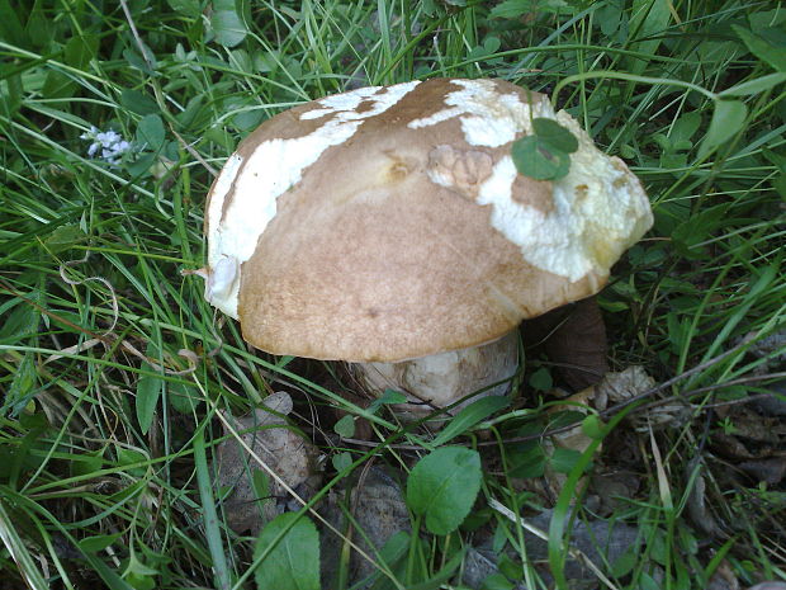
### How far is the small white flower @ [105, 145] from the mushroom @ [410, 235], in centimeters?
20.2cm

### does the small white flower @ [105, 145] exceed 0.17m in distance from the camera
yep

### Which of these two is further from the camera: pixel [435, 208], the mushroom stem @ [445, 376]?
the mushroom stem @ [445, 376]

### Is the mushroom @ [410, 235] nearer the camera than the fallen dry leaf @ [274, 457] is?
yep

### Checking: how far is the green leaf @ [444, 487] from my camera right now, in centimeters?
26.8cm

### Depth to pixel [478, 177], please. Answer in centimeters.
25.0cm

